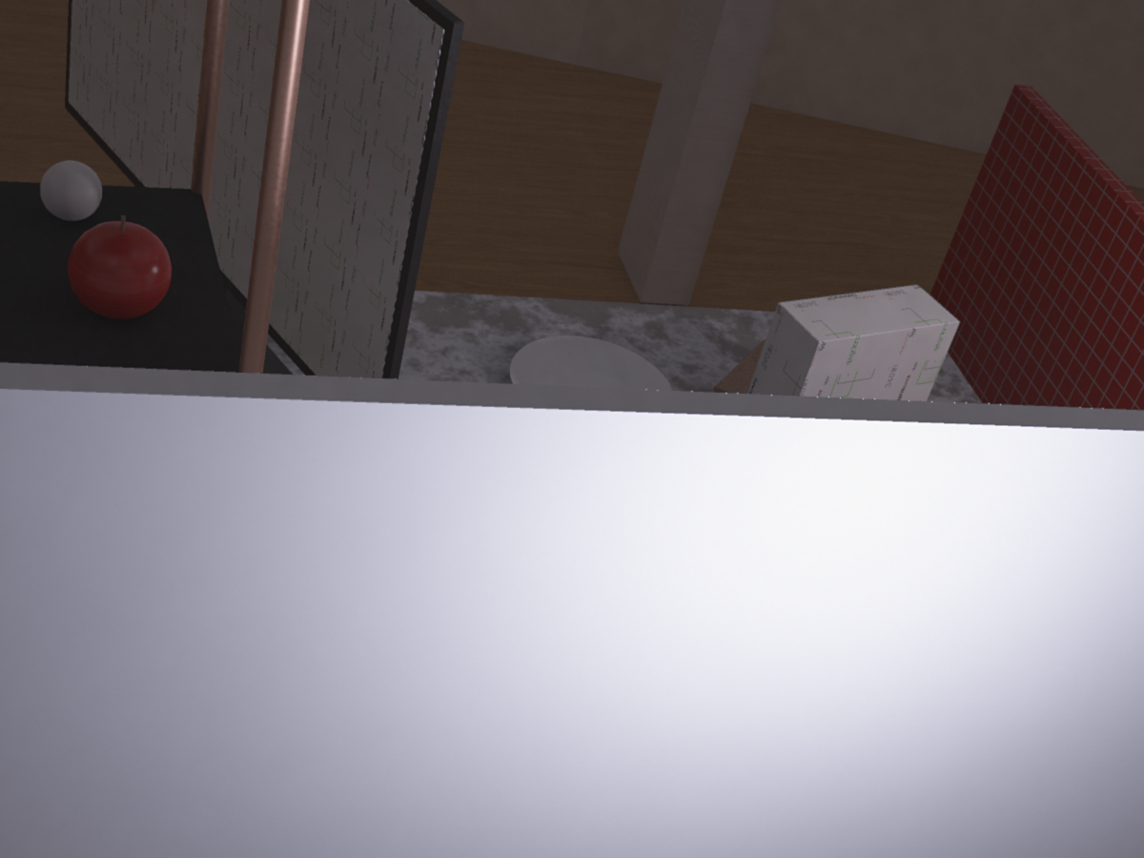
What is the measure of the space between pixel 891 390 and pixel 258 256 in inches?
27.15

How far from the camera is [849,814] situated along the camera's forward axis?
3.532 ft

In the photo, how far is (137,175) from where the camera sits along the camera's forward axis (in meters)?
1.450

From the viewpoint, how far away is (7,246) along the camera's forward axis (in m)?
1.065

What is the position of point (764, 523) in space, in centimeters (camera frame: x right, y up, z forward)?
(10.4, -5.2, 89.0)

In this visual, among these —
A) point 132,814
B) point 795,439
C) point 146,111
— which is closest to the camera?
point 795,439

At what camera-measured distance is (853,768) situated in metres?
1.046

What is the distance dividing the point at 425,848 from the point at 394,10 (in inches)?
21.19

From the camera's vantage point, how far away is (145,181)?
1.440 m

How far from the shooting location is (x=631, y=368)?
161.7cm

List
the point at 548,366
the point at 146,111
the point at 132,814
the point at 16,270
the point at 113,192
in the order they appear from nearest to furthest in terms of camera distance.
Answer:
the point at 132,814, the point at 16,270, the point at 113,192, the point at 146,111, the point at 548,366

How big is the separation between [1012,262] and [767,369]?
0.410 m

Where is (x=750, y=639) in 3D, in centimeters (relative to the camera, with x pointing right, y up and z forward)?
(10.3, -12.2, 94.6)

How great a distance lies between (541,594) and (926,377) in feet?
2.219

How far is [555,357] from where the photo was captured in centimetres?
160.8

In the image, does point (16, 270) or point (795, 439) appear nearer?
point (795, 439)

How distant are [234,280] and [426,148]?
32.6 cm

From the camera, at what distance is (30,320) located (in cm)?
100.6

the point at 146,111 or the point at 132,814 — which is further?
the point at 146,111

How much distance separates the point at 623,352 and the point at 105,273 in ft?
2.370

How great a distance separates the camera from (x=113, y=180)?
3.067 meters

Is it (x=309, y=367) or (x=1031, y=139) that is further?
(x=1031, y=139)

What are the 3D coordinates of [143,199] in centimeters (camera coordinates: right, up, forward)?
(-30.0, 16.1, 114.6)
